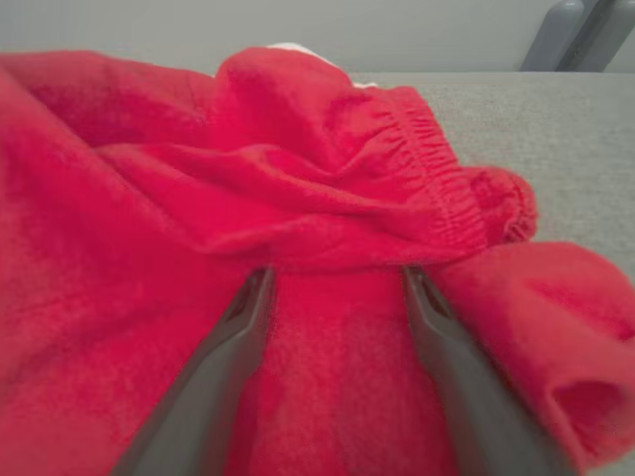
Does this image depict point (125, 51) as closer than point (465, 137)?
No

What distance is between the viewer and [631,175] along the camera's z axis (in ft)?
0.491

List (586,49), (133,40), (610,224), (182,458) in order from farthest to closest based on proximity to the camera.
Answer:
(133,40) → (586,49) → (610,224) → (182,458)

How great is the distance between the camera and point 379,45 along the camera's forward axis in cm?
41.8

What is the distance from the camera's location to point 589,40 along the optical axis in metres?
0.374

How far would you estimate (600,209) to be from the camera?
5.62 inches

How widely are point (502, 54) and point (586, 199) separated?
1.193 ft

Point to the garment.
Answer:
(138,218)

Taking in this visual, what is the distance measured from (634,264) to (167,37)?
54.1 centimetres

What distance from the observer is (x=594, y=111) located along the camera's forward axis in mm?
165

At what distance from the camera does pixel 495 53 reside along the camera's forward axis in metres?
0.406

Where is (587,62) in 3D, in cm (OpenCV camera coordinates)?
(36.0, -23.5, 39.5)

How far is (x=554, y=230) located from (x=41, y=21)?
62.7 cm

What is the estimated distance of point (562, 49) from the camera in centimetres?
38.4

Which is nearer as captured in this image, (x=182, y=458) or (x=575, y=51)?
(x=182, y=458)

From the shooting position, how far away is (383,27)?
15.52 inches

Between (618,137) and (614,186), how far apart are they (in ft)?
0.116

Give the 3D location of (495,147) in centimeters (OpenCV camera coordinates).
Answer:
(9.2, -4.7, 16.3)
